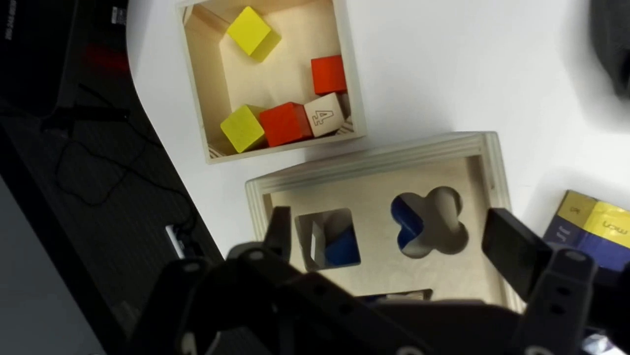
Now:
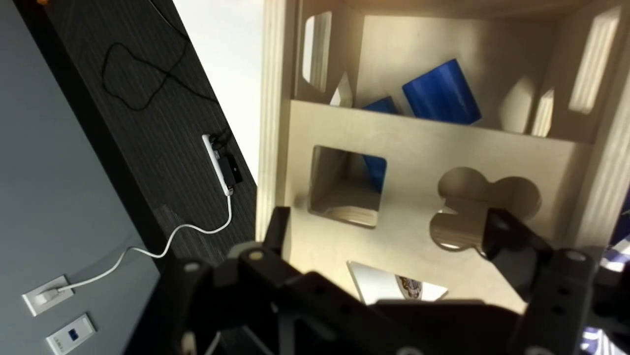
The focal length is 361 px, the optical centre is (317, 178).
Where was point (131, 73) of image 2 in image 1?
[88, 169]
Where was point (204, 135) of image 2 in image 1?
[167, 226]
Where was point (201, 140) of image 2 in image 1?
[164, 231]
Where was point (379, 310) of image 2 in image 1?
on the gripper
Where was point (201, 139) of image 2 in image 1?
[164, 230]
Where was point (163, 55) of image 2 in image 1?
[122, 151]
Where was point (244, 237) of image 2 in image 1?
hidden
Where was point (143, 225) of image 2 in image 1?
[101, 325]
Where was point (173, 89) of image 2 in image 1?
[134, 182]
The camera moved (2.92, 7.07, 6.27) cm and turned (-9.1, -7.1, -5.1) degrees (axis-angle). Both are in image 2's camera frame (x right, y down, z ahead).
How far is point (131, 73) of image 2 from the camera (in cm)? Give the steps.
Match in image 1: (88, 169)
Lens distortion: small
With the camera's turn undone = (88, 169) rotated by (9.1, 7.1, 5.1) degrees = (147, 96)
Disparity in y = 96 − 73 = 23 px
Pixels from centre = 96 − 178 = -82 px
Depth = (focal length × move down − pixels from centre × move ahead) / disparity = (361 × 7.07 − (-82) × 6.27) / 23 = (2552.27 − (-514.14)) / 23 = 3066.41 / 23 = 133.3 cm
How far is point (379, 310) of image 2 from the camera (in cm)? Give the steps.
Match in image 1: it moves with the camera, so can't triangulate
Depth by eye ≈ 9.2 cm
